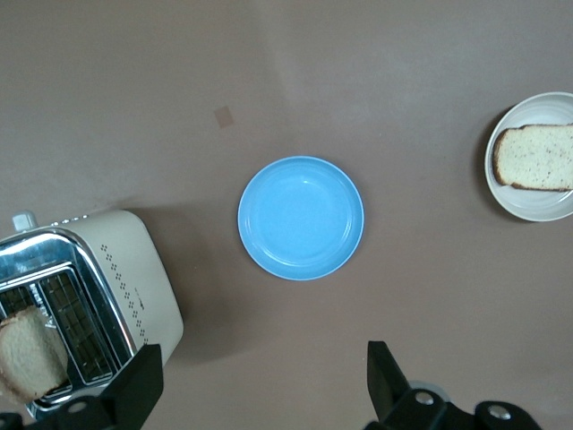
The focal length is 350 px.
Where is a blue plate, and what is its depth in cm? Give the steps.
Location: (301, 217)
Endpoints: (237, 218), (363, 218)
Apparent size = 363 - 237 = 126 px
Physical size ≈ 20.0 cm
Depth = focal length * physical size / apparent size = 350 * 20.0 / 126 = 55.6 cm
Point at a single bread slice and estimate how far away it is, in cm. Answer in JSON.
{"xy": [537, 157], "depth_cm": 54.3}
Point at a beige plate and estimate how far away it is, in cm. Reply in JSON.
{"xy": [537, 205], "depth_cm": 56.0}
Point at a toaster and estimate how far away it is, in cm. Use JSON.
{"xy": [135, 268], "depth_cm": 47.4}
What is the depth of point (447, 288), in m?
0.591
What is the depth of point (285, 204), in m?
0.558
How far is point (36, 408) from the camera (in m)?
0.420
